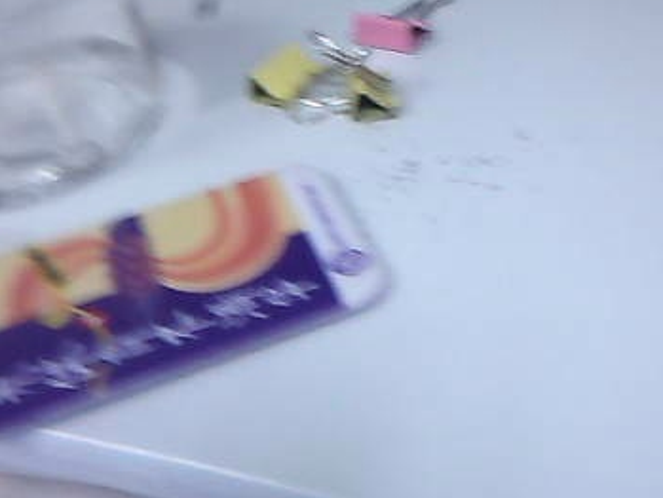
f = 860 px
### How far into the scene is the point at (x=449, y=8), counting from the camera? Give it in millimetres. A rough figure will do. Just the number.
351

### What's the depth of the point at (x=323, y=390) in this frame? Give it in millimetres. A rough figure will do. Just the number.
207

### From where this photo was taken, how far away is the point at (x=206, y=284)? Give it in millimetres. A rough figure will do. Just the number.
235

